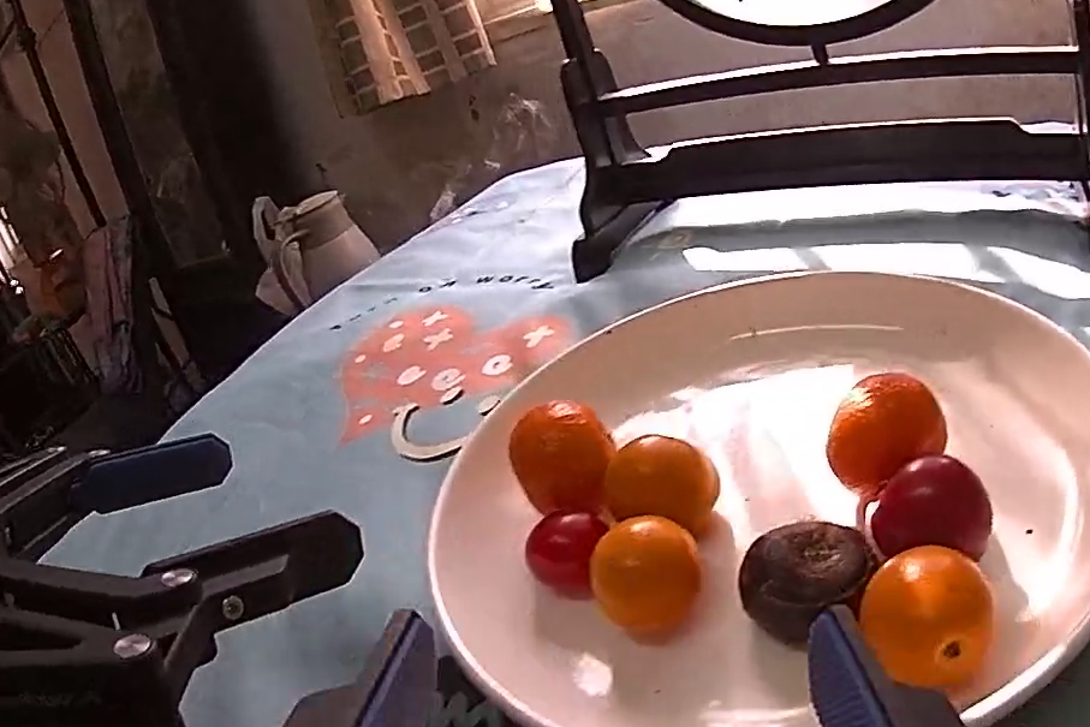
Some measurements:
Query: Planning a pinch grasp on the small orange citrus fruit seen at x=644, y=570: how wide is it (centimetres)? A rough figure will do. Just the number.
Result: 3
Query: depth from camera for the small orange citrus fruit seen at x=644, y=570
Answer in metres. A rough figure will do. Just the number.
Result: 0.22
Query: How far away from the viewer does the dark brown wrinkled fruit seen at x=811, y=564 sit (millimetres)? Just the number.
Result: 208
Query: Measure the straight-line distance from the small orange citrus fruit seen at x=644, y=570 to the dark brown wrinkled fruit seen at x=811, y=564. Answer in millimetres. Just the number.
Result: 50
